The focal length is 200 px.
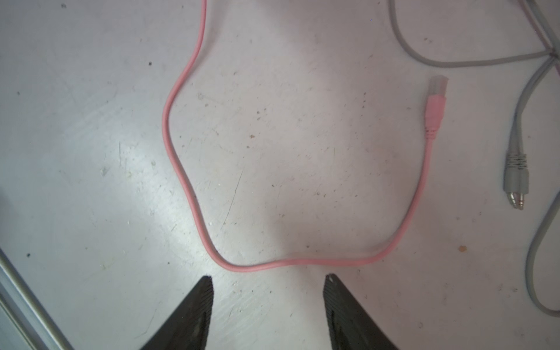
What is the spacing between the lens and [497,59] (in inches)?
7.28

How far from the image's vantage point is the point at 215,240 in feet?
0.56

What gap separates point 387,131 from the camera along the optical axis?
0.591 feet

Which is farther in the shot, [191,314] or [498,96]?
[498,96]

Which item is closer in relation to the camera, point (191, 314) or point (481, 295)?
point (191, 314)

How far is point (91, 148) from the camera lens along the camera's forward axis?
16.6cm

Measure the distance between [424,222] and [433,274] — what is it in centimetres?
4.6

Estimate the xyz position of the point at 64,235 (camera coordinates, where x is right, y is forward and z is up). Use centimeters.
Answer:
(-17.2, 16.5, -4.8)

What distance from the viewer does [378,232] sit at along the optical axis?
179 mm

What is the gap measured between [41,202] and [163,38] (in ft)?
0.55

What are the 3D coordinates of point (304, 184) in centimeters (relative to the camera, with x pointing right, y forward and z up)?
(3.2, 17.5, -0.9)

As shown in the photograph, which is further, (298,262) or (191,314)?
(298,262)

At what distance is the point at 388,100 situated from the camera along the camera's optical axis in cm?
18.0

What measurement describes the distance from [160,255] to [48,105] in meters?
0.15

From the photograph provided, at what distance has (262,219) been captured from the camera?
17.3 centimetres

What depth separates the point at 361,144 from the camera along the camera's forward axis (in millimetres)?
178

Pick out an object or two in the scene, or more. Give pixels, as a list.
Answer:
- loose pink cable (181, 169)

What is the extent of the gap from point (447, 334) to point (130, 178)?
31.4cm
